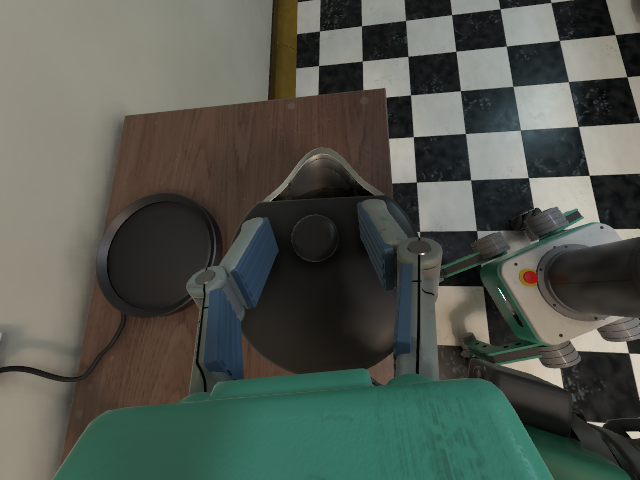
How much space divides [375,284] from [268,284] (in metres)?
0.059

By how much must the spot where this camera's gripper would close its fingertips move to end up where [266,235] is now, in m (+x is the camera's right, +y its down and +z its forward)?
(-0.025, -0.001, 0.001)

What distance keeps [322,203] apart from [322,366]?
0.297 feet

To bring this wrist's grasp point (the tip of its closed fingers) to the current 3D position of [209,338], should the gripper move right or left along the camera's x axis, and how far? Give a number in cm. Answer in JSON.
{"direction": "left", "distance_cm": 3.0}

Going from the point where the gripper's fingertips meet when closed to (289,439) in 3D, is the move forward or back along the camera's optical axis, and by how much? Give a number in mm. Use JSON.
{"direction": "back", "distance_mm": 90}

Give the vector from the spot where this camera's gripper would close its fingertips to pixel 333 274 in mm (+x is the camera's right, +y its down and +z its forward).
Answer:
(10, 20, 10)

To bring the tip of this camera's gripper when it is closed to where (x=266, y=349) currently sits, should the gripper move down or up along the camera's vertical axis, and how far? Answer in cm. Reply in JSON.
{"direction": "down", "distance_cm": 6.1}

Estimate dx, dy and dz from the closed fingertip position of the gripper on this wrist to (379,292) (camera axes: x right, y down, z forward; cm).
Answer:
(3.4, 2.9, 0.7)

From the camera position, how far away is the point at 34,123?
1.100 ft

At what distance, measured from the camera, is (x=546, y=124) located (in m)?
1.155

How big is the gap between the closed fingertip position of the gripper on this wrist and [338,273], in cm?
2.5

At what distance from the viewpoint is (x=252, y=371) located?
1.091 ft

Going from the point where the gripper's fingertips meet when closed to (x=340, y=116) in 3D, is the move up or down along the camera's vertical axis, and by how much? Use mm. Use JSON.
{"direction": "up", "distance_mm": 192}

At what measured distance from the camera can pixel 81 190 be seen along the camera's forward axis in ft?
1.283

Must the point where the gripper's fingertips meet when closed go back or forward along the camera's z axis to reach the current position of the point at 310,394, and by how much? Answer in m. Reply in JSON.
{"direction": "back", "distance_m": 0.085}

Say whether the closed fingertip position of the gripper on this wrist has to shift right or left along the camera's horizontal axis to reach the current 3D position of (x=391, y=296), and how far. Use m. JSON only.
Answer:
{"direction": "right", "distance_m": 0.040}

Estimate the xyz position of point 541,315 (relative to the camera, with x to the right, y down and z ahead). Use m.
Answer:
(0.570, 0.194, 0.651)

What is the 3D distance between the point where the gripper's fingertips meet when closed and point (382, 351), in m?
0.068

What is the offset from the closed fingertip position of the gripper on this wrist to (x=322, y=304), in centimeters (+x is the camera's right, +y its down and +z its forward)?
(0.4, 3.5, 0.8)

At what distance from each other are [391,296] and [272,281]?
0.065m
